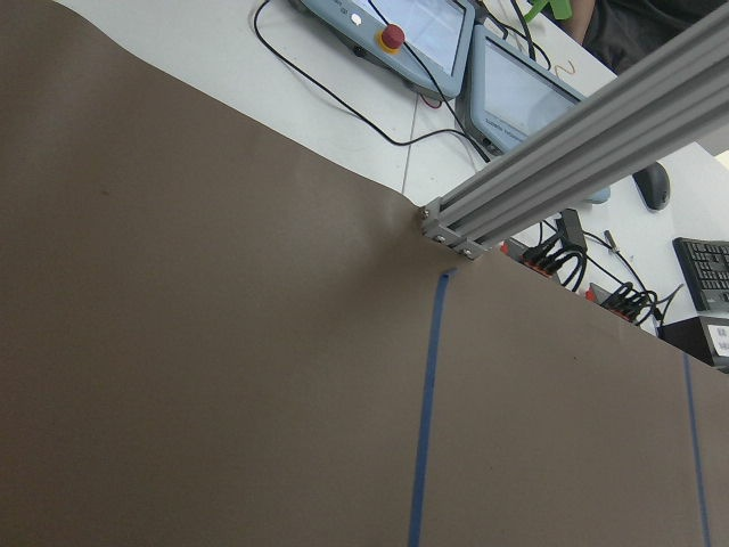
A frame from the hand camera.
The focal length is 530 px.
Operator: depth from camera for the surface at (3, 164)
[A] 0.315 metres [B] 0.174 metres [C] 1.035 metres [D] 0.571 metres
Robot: A
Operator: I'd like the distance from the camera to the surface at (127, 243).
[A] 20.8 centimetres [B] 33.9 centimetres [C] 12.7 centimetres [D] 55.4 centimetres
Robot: B
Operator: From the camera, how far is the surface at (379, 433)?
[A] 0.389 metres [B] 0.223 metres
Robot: A
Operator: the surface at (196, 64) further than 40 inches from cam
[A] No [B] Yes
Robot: A
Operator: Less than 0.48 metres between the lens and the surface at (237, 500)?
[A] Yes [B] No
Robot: A
